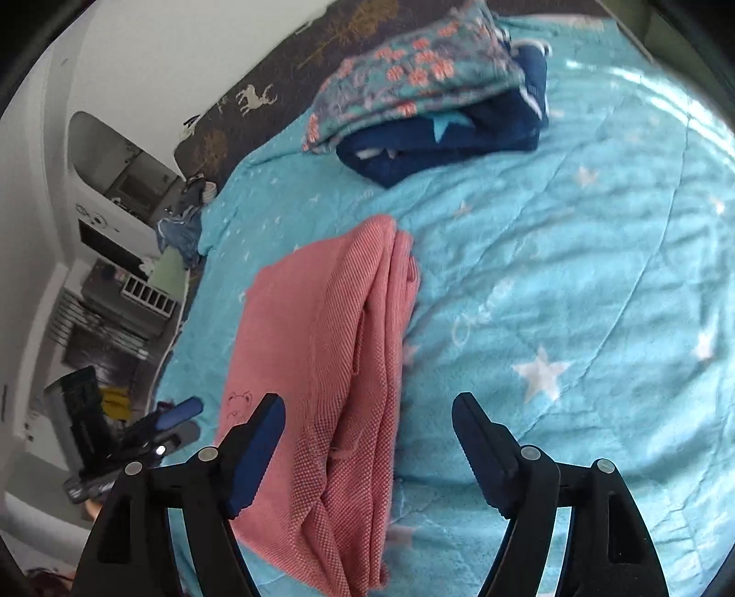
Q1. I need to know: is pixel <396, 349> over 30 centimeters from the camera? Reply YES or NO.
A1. NO.

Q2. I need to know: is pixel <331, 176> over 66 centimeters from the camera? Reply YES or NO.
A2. NO.

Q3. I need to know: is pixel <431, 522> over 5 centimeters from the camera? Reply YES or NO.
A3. YES.

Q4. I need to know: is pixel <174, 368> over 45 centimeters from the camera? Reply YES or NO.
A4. YES.

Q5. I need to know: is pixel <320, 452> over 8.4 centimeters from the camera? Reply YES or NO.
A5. YES.

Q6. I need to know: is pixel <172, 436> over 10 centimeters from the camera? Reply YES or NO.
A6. YES.

